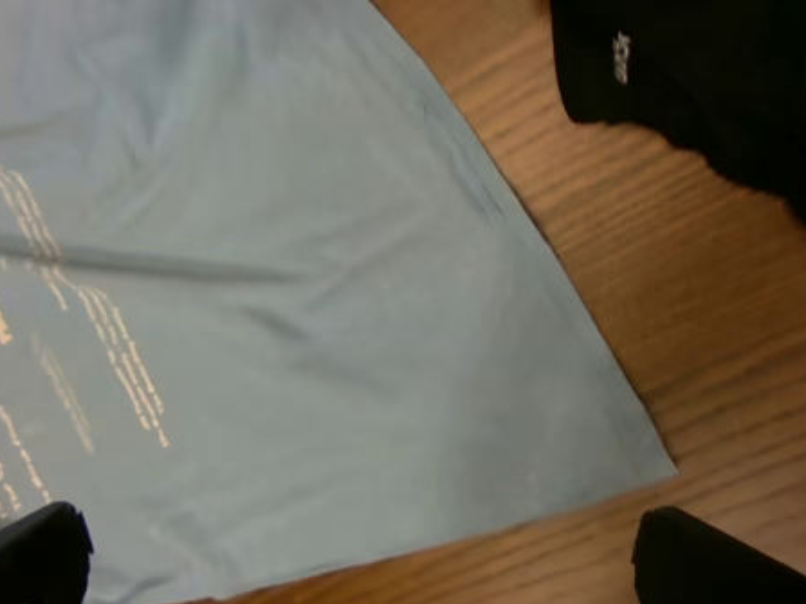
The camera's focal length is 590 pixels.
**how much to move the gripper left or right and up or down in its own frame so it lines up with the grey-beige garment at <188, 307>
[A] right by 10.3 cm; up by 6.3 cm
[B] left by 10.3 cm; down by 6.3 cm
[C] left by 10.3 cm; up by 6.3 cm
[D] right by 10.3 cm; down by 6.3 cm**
B

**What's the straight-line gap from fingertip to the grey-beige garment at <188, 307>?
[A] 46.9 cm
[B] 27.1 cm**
B

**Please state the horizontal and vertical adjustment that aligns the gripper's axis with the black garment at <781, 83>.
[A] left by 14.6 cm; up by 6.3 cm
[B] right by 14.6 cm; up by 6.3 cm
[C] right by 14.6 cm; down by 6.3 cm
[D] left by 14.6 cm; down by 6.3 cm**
B

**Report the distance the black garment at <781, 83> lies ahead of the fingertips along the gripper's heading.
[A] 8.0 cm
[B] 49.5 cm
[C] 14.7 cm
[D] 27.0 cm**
C

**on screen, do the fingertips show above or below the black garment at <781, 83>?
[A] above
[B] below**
B

